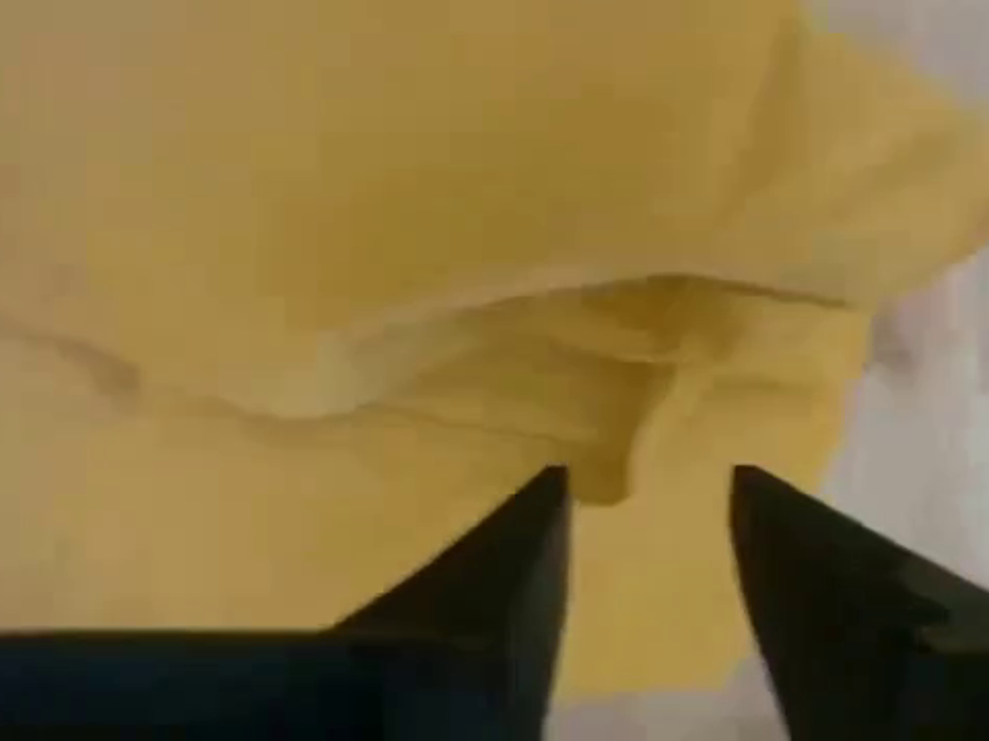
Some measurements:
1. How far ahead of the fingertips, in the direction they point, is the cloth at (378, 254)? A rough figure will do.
2 inches forward.
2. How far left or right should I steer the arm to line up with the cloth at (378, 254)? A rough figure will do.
For the cloth at (378, 254): 2 inches left.
